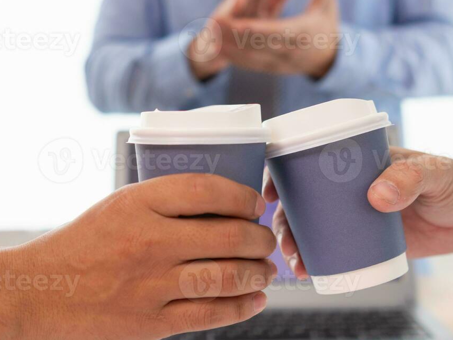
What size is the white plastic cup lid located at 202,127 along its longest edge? 7.0 centimeters
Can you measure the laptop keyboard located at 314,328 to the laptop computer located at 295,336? 2.5 centimeters
